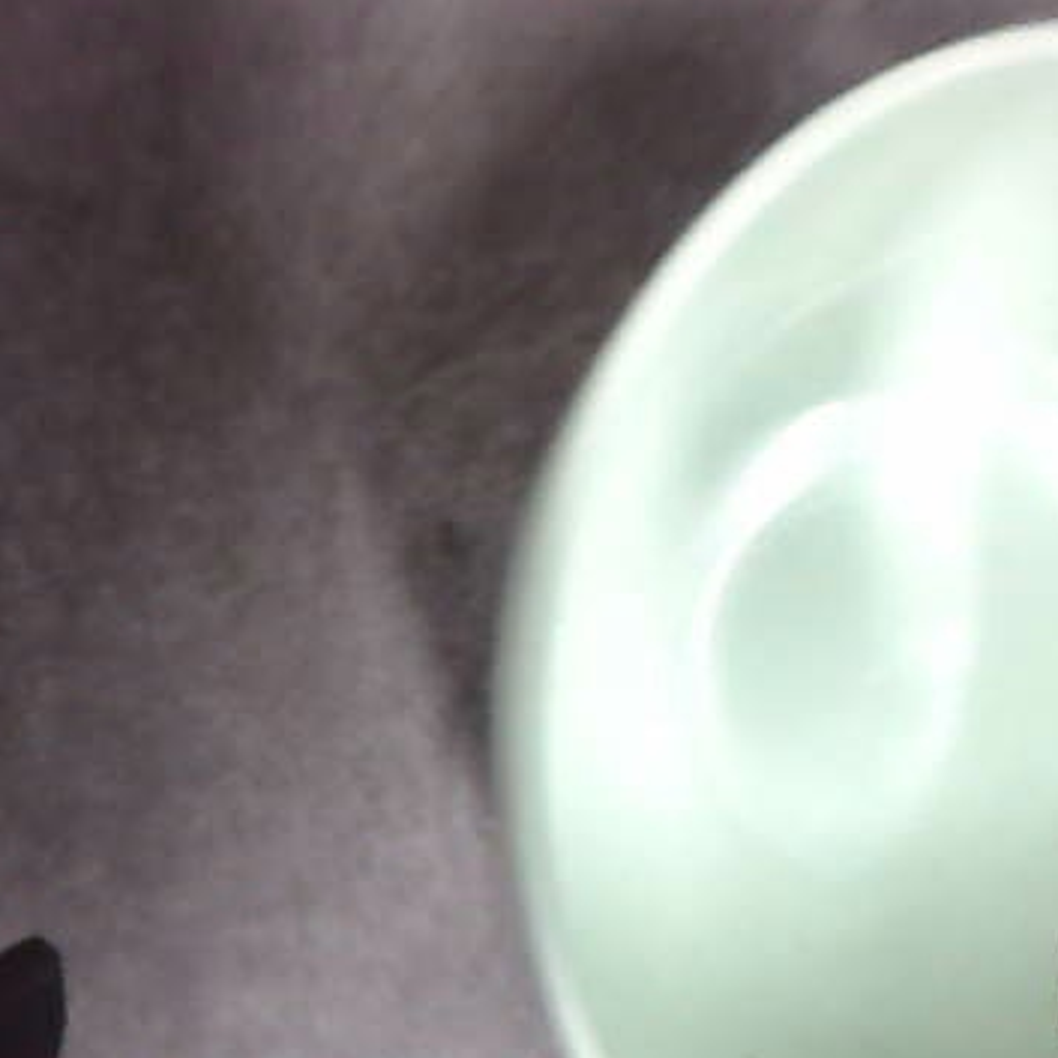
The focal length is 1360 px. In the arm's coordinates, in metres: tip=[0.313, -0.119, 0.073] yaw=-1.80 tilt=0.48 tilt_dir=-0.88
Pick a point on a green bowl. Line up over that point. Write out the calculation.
Green bowl: at (1032, 669)
Spot straight below the gripper: (544, 944)
Error right in the image: about 0.080 m
Error up in the image: about 0.026 m
Image right, in the arm's axes = (cos(yaw), sin(yaw)) = (cos(-1.80), sin(-1.80)) = (-0.227, -0.974)
Image up, in the arm's axes = (-sin(yaw), cos(yaw)) = (0.974, -0.227)
Move = error right * image right + error up * image up = 0.080 * (-0.227, -0.974) + 0.026 * (0.974, -0.227) = (0.007, -0.084) m
Goal = tip + move = (0.313, -0.119) + (0.007, -0.084) = (0.320, -0.203) m
Distance to move = sqrt(0.007^2 + (-0.084)^2) = 0.084 m
Lined up already (within 0.02 m)? 0.084 >= 0.02, so no
